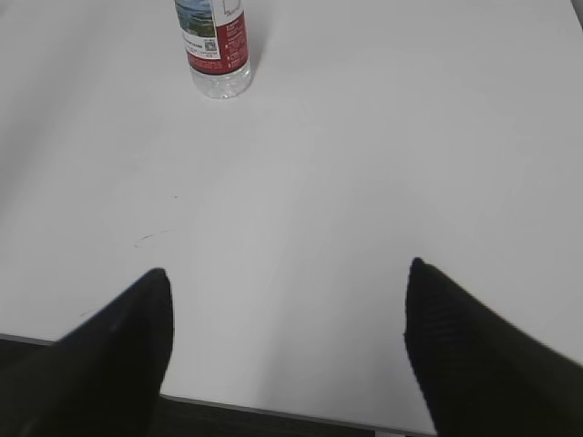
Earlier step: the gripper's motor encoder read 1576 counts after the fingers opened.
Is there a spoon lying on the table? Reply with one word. No
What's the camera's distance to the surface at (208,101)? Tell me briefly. From where the picture was taken, the surface at (208,101) is about 48.4 cm away.
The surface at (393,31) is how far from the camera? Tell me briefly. From the lens, the surface at (393,31) is about 57.1 cm away.
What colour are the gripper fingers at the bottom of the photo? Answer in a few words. They are black.
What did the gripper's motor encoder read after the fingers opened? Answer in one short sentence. The encoder read 1576 counts.
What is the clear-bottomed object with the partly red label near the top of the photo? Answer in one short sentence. It is a plastic bottle.
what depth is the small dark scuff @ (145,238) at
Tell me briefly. The camera sees the small dark scuff @ (145,238) at a depth of 37.8 cm.
